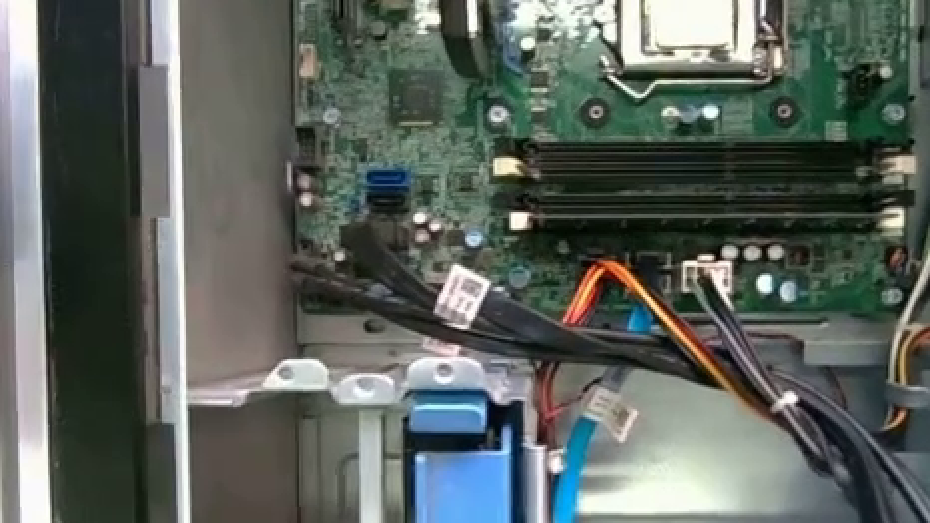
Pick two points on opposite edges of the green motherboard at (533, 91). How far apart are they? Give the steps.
Physical size ≈ 24.3 cm
Opposite edges: (298, 91), (909, 91)
Size in the image = 909 − 298 = 611 px
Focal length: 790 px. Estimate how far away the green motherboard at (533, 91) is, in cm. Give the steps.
Distance = focal length × physical size ÷ size in the image = 790 × 24.3 ÷ 611 = 31.4 cm
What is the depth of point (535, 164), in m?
0.30
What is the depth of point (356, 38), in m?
0.31
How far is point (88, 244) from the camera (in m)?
0.16
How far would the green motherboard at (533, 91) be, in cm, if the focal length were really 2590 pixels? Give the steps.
Distance = focal length × physical size ÷ size in the image = 2590 × 24.3 ÷ 611 = 103.0 cm
